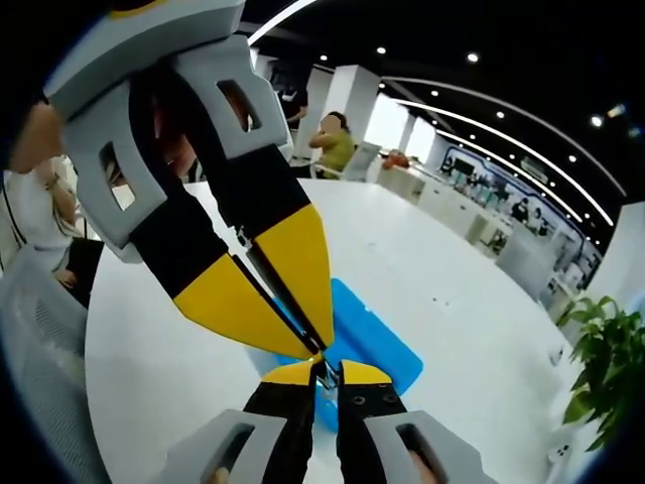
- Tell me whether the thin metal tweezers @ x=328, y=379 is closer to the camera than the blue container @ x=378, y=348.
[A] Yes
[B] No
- [A] Yes
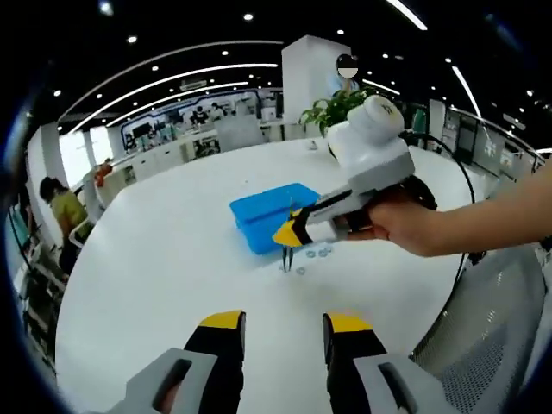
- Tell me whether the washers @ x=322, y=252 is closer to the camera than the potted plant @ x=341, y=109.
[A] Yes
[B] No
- [A] Yes
